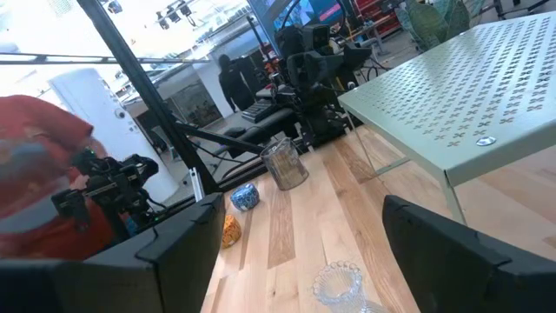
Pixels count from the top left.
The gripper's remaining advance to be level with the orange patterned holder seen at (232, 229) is 35 centimetres.
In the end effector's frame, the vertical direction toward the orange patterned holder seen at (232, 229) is down.
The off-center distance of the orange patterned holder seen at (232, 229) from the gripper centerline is 10 centimetres left.
